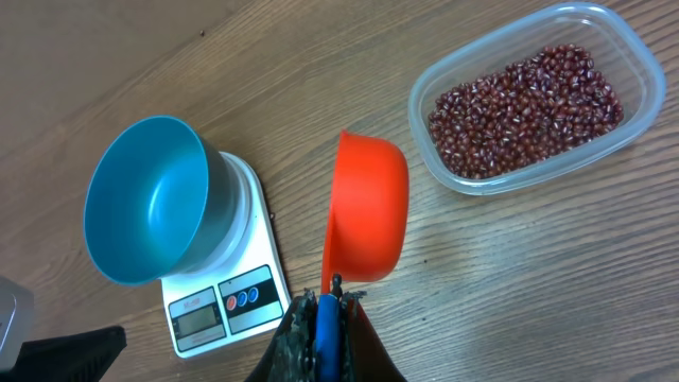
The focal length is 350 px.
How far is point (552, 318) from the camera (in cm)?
27.3
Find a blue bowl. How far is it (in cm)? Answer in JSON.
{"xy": [161, 196], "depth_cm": 40.7}
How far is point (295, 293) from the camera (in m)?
0.363
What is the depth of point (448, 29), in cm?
36.7
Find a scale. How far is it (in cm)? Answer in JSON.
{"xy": [227, 297], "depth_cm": 36.9}
